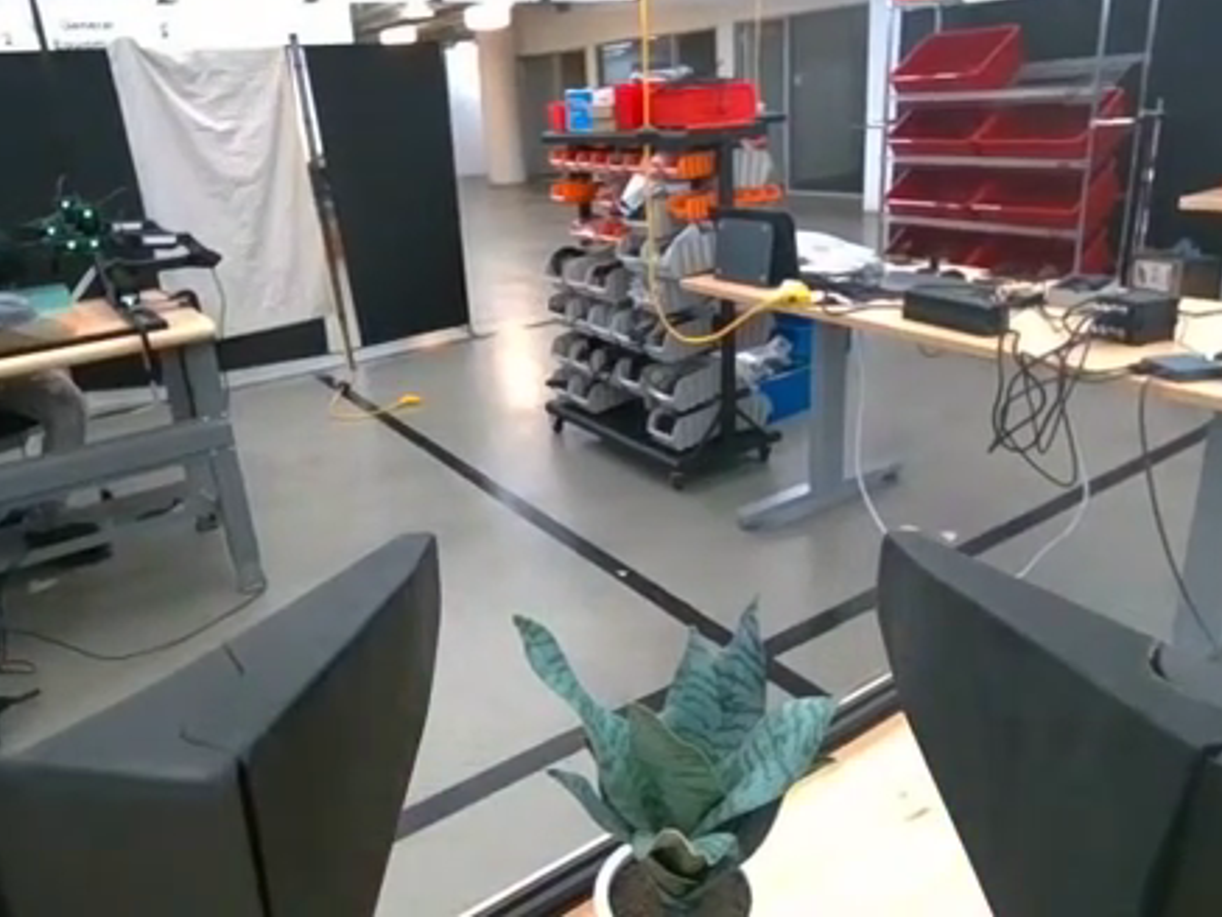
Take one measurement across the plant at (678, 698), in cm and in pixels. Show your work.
Actual span ≈ 14.0 cm
Edge pixels: (570, 793), (760, 627)
Span in the image = √((760 − 570)² + (793 − 627)²) = 252 px
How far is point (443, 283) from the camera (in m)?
5.003
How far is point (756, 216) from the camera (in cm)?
279.2
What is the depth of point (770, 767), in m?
0.456
